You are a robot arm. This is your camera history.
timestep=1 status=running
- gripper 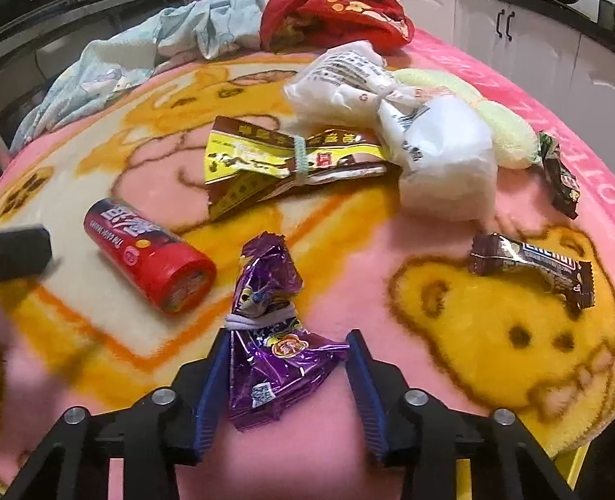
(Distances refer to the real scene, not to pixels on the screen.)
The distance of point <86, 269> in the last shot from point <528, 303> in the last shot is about twenty-five centimetres.
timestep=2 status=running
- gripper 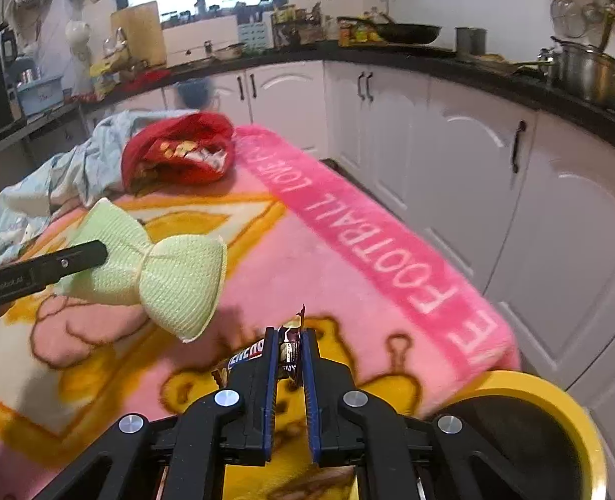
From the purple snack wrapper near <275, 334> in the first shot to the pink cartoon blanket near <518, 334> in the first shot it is eleven centimetres.
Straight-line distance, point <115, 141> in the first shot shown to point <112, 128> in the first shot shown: five centimetres.
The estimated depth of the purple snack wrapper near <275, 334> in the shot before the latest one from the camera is eleven centimetres.
